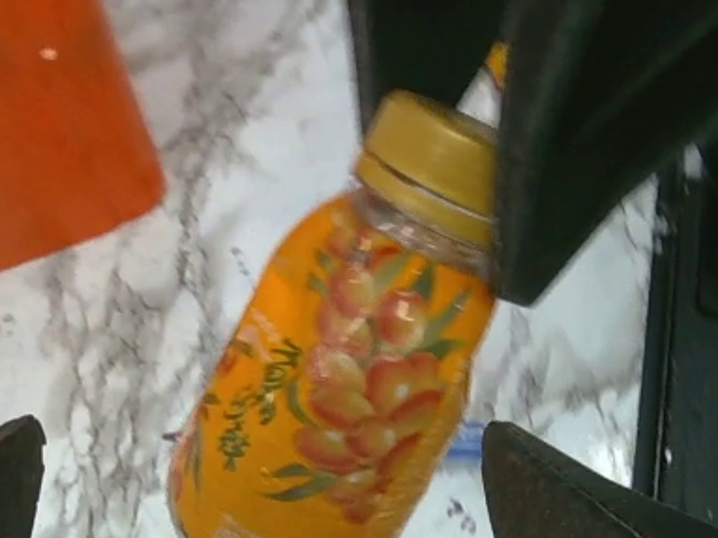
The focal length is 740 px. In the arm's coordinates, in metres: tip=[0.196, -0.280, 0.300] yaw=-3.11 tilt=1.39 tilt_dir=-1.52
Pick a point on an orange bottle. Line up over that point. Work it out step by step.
Orange bottle: pixel (323, 422)
Spot straight below the gripper: (268, 454)
Error right in the picture ~ 0.012 m
Error up in the picture ~ 0.003 m
Picture right, in the arm's axes = (cos(yaw), sin(yaw)) = (cos(-3.11), sin(-3.11)) = (-1.000, -0.032)
Picture up, in the arm's axes = (-sin(yaw), cos(yaw)) = (0.032, -1.000)
Move = error right * picture right + error up * picture up = 0.012 * (-1.000, -0.032) + 0.003 * (0.032, -1.000) = (-0.012, -0.003) m
New position = tip + move = (0.196, -0.280) + (-0.012, -0.003) = (0.184, -0.283) m
Length of the move = sqrt((-0.012)**2 + (-0.003)**2) = 0.012 m
Lined up before moving (within 0.02 m)? 0.012 < 0.02, so yes
